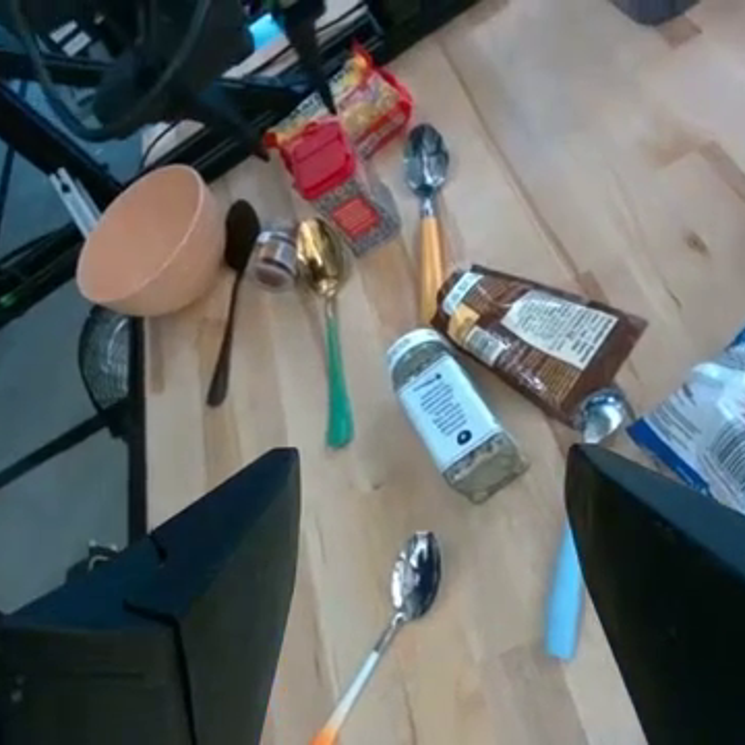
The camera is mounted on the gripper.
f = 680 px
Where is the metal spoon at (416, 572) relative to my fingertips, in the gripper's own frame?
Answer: 0.8 centimetres to the right / 18.8 centimetres down / 22.3 centimetres forward
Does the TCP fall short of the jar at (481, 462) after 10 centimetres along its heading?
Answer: yes
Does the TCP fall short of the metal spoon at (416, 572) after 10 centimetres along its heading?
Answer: yes
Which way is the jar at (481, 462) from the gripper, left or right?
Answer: right
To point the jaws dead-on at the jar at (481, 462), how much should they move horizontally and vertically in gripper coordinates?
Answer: 4.3 centimetres to the right / 12.5 centimetres down
